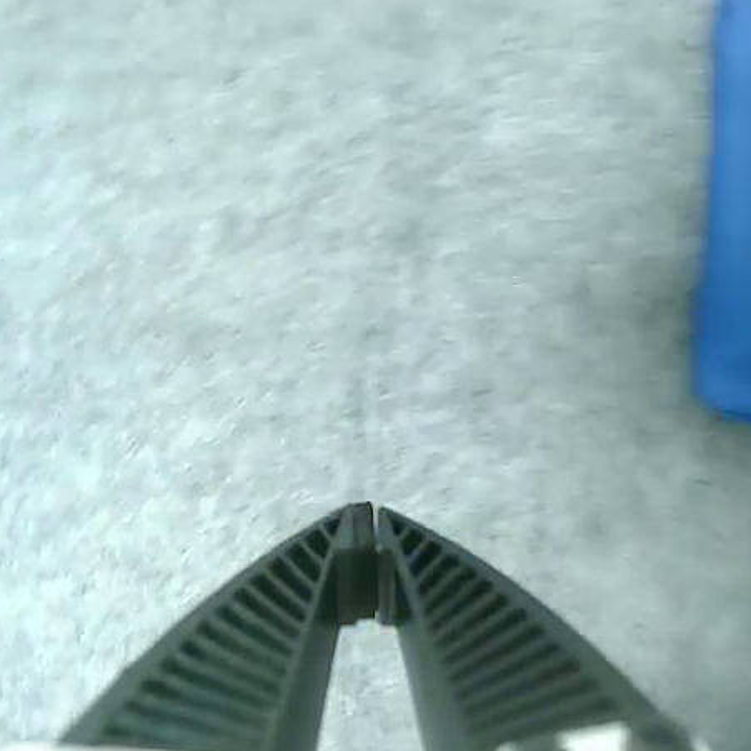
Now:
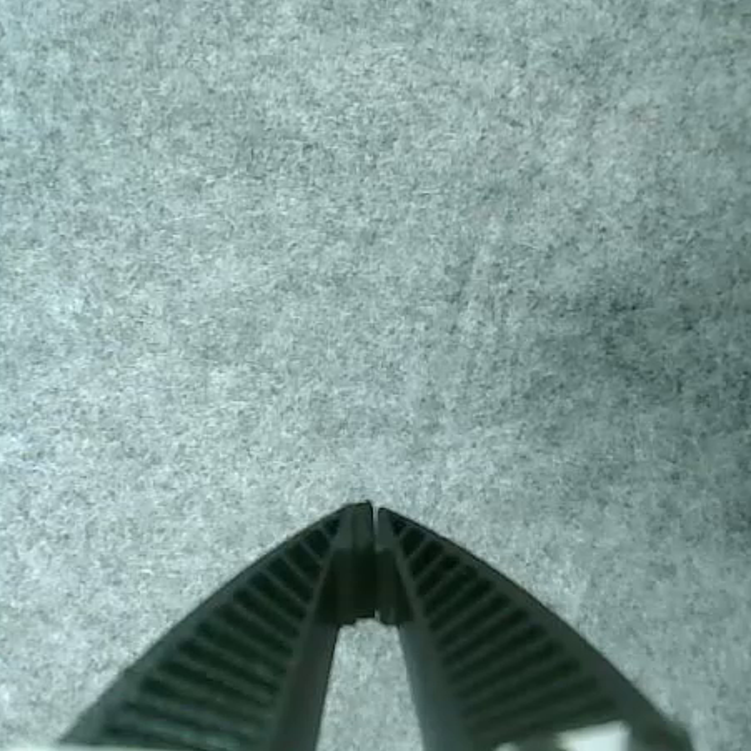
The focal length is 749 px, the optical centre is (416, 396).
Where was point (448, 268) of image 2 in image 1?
[349, 393]
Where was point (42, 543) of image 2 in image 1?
[94, 661]
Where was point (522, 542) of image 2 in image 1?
hidden
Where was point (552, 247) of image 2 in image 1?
[417, 363]
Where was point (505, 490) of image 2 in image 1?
hidden
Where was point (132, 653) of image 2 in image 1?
hidden
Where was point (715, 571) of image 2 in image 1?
[587, 572]
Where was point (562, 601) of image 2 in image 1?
hidden
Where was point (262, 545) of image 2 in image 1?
hidden
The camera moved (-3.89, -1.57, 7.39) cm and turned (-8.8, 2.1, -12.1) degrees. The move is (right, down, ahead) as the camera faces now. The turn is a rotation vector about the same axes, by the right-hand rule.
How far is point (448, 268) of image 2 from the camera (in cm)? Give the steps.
In image 1: (349, 393)
Lens distortion: small
Without the rotation = (349, 393) rotated by (8.8, -2.1, 12.1) degrees = (335, 260)
Disparity in x = 335 - 448 = -113 px
Pixels from centre = 335 - 416 = -81 px
Depth = (focal length * move right - pixels from centre * move ahead) / disparity = (749 * (-3.89) - (-81) * 7.39) / (-113) = (-2913.61 - (-598.59)) / (-113) = -2315.02 / (-113) = 20.5 cm
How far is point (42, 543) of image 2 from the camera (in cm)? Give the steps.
In image 1: (94, 661)
Lens distortion: small
Without the rotation = (94, 661) rotated by (8.8, -2.1, 12.1) degrees = (37, 468)
Disparity in y = 468 - 543 = -75 px
Pixels from centre = 468 - 396 = 72 px
Depth = (focal length * move down - pixels from centre * move ahead) / disparity = (749 * (-1.57) - 72 * 7.39) / (-75) = (-1175.93 - 532.08) / (-75) = -1708.01 / (-75) = 22.8 cm
